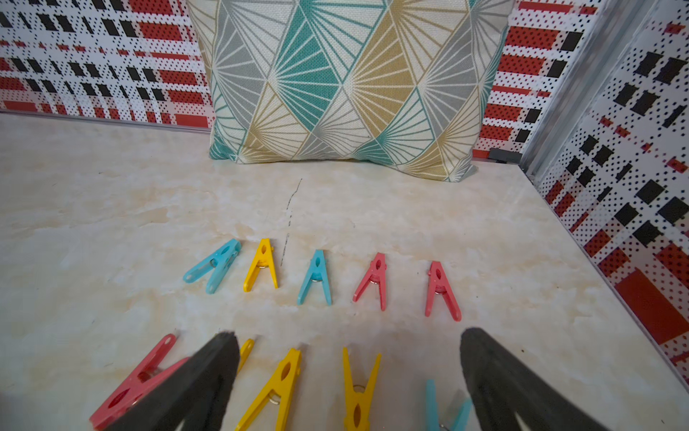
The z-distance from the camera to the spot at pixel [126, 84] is 453 mm.
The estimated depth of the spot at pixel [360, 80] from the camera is 268 mm.
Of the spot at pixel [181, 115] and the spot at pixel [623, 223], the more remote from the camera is the spot at pixel [181, 115].
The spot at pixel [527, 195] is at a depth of 367 mm.
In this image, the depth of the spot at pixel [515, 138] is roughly 442 mm.
